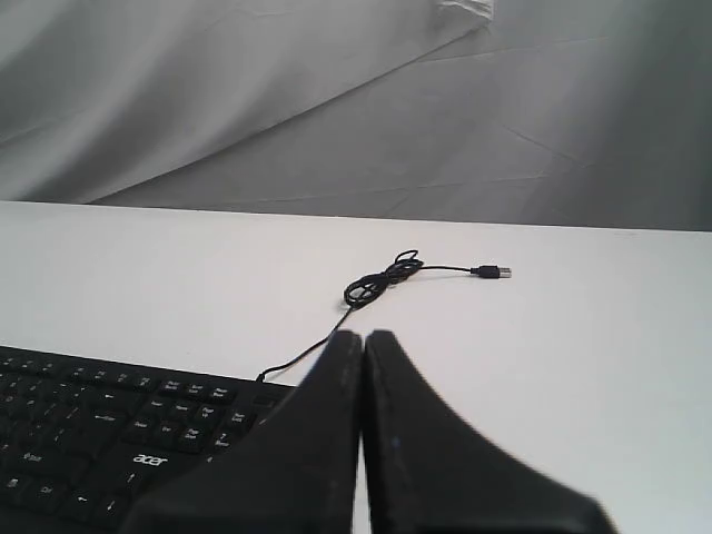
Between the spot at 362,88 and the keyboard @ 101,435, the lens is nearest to the keyboard @ 101,435.
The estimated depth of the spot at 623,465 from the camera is 12.8 in.
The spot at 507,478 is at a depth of 2.4 in.
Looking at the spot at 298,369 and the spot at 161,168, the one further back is the spot at 161,168.
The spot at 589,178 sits 37.0 in from the camera.
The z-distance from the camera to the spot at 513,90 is 35.6 in.
